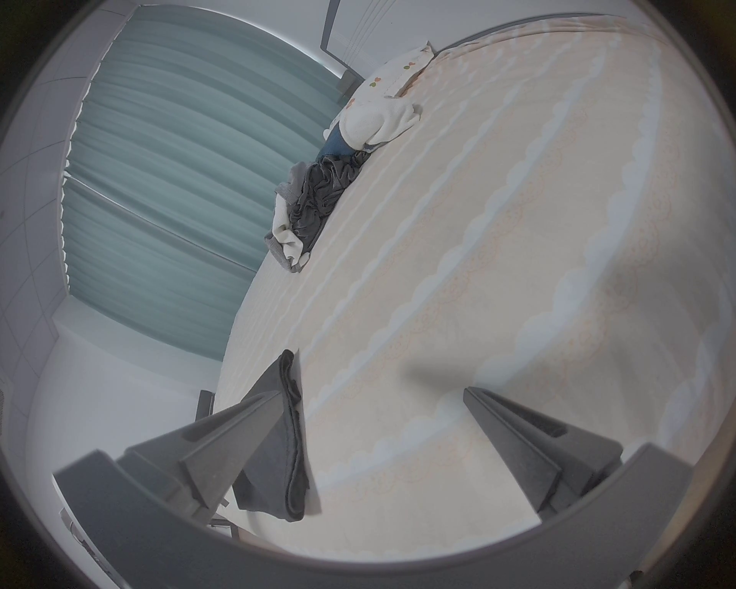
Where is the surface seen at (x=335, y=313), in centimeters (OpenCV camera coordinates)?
(-3.8, 2.2, 23.1)

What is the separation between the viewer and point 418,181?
0.669 ft

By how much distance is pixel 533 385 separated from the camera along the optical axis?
70 millimetres

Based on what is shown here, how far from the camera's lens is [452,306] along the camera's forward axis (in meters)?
0.121

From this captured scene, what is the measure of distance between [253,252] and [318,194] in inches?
58.82

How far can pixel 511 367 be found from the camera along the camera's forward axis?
0.267 feet

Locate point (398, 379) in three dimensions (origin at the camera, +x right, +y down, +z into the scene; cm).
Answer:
(2.1, 5.8, 13.1)

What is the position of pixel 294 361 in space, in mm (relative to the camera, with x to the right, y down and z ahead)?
(-104, 95, 264)

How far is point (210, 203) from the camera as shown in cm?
121.7

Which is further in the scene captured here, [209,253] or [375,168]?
[209,253]

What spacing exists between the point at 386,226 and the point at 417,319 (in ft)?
0.412

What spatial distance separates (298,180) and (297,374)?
0.379m

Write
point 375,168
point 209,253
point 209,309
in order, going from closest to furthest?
point 375,168 < point 209,253 < point 209,309

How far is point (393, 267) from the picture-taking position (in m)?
0.183

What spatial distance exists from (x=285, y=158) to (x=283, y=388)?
157.5 centimetres

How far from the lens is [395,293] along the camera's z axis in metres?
0.167

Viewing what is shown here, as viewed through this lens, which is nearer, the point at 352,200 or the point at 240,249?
the point at 352,200

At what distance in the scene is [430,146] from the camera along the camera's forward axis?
21.4 cm

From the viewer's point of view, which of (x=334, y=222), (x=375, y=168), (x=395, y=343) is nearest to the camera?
(x=395, y=343)

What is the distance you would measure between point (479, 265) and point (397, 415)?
0.363 feet

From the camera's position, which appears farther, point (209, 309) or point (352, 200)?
point (209, 309)

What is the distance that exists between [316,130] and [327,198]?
49.19 inches

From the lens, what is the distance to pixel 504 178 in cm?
11.8
